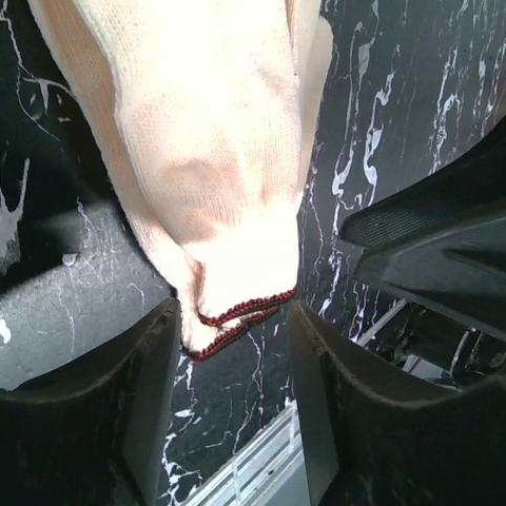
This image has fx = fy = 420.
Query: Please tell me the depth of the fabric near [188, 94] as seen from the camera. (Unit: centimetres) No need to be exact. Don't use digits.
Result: Fifteen centimetres.
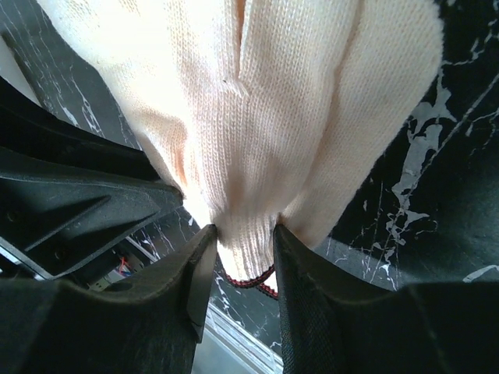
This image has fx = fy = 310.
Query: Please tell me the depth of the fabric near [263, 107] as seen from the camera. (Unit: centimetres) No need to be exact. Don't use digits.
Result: Ten centimetres.
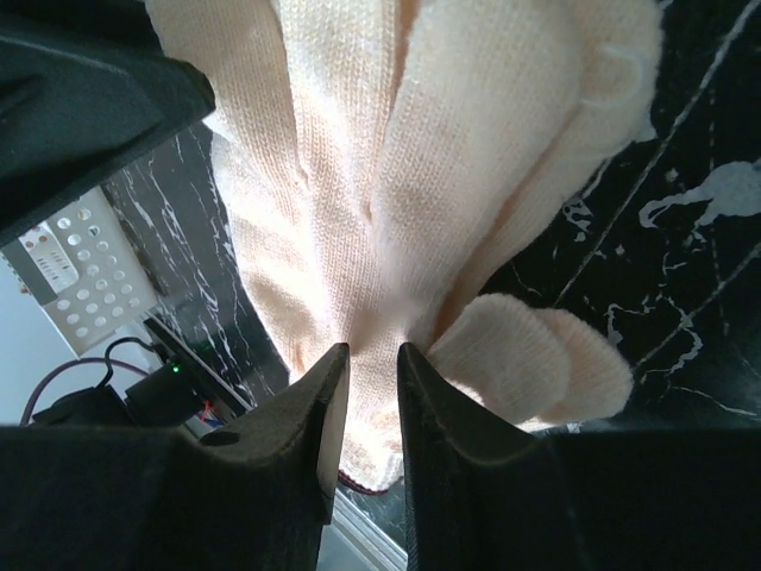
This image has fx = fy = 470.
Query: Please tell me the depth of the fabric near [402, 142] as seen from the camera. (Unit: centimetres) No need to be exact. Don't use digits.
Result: Ten centimetres.
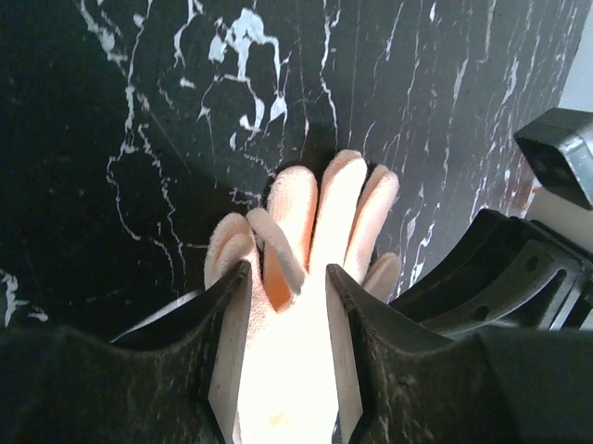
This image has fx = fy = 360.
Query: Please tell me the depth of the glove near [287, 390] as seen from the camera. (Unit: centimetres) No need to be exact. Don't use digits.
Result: Nineteen centimetres.
